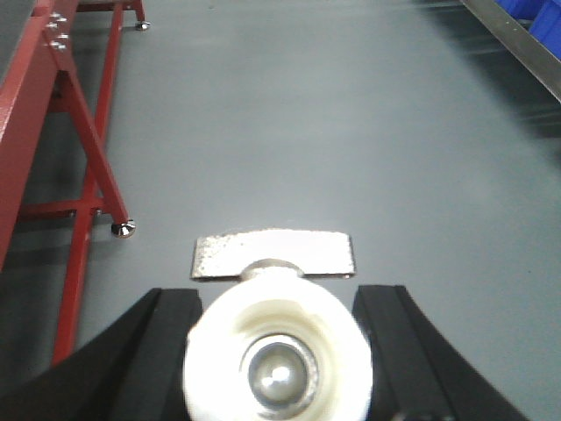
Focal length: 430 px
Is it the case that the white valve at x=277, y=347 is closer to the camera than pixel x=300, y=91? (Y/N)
Y
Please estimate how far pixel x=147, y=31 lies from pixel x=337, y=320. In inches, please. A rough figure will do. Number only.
96
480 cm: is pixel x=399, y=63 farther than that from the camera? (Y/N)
N
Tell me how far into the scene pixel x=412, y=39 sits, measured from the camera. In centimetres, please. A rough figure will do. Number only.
225
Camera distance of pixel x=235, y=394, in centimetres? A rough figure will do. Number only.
11
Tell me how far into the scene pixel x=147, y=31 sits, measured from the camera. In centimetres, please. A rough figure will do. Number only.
229
